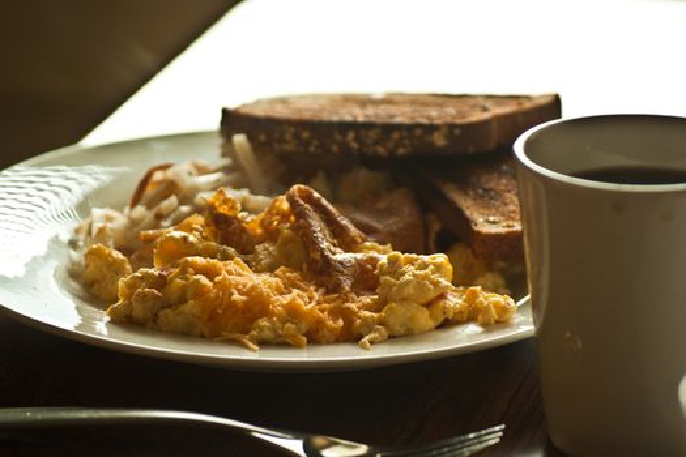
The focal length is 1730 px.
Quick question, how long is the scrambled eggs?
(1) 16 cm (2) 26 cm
1

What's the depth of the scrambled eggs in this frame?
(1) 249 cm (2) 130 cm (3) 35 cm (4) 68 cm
4

